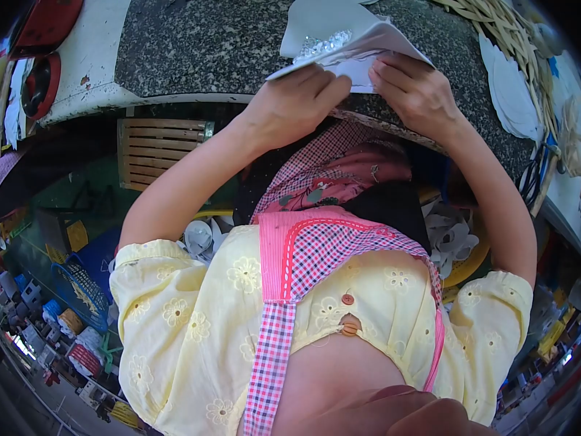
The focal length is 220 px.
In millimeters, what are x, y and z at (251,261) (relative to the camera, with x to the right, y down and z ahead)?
(-36, 40, 201)

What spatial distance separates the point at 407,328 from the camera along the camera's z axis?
0.159 metres

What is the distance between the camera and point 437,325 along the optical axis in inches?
6.19

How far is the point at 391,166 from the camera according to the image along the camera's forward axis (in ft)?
1.262

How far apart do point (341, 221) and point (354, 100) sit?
148 millimetres

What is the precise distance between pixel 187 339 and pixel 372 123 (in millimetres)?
327

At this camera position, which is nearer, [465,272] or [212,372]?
[212,372]

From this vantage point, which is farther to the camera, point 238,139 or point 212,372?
point 238,139

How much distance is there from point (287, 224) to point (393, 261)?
0.380 feet

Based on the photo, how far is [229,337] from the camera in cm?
15.5

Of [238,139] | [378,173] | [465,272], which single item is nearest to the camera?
[238,139]

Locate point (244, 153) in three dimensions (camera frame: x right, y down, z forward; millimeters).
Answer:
(-46, -65, 214)

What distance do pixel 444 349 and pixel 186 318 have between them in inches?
9.62

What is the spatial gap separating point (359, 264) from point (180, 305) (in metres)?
0.179

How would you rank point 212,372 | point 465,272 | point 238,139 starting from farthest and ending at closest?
point 465,272
point 238,139
point 212,372

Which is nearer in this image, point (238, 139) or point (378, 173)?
point (238, 139)

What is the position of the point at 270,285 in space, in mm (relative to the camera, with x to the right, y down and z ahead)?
(-17, 57, 182)

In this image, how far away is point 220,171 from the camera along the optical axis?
0.716 feet

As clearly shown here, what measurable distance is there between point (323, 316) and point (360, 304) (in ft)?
0.131

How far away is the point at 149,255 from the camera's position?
202 millimetres

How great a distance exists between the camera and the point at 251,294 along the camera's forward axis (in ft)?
0.599

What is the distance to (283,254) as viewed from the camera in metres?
0.202

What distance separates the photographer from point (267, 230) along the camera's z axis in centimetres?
22.0
